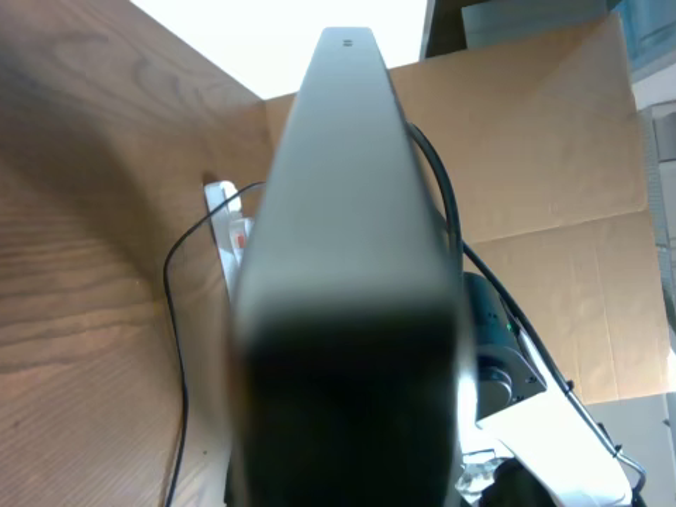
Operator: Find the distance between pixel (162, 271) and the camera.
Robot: 49.5 cm
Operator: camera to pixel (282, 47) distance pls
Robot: 78.4 cm
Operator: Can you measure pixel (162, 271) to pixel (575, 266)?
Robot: 85.7 cm
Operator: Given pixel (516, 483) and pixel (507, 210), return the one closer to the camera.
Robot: pixel (516, 483)
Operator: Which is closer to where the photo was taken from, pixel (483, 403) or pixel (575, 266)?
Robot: pixel (483, 403)
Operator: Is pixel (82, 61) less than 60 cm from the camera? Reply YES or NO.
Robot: YES
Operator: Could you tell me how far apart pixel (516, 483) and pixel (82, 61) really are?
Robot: 54.9 cm
